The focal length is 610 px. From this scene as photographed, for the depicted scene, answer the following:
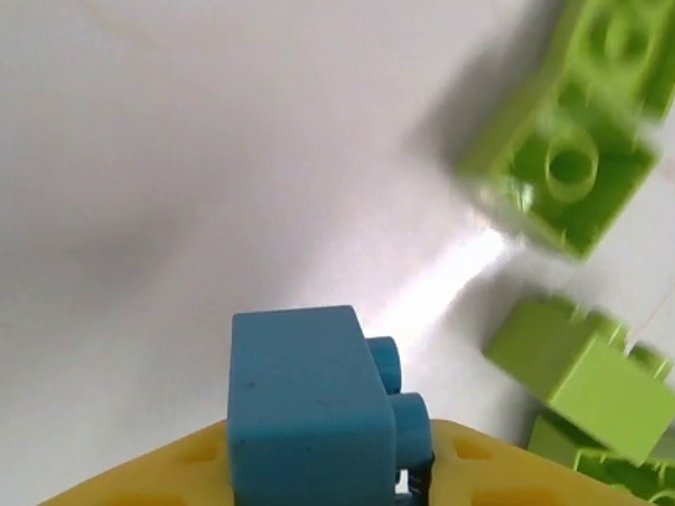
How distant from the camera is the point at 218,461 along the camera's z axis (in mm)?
78

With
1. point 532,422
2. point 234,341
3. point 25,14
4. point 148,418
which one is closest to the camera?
point 234,341

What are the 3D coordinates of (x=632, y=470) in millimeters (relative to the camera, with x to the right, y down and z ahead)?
(76, 56, 160)

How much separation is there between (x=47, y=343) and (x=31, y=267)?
1.8 cm

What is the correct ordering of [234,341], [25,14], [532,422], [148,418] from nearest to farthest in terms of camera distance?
[234,341] → [25,14] → [148,418] → [532,422]

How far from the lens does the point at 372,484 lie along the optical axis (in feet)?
0.216

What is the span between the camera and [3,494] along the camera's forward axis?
0.467 feet

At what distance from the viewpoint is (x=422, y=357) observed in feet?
0.525

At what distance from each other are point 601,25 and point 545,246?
54mm

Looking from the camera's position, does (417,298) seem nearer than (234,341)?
No

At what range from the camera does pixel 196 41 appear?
134 millimetres

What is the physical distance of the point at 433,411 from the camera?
16.4 centimetres

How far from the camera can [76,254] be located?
0.137m

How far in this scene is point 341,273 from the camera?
0.151 meters

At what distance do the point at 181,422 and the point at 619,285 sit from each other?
12.2 cm

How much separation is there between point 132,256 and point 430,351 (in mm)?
78

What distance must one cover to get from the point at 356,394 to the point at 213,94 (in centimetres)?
9.1

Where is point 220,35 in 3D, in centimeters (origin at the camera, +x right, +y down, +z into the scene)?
(-2.6, -4.9, 13.5)

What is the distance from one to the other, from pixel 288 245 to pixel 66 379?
0.060 metres

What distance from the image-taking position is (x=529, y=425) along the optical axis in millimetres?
170

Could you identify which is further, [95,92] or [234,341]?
[95,92]

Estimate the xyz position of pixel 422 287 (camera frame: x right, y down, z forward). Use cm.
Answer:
(2.1, 0.9, 15.7)

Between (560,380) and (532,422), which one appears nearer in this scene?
(560,380)
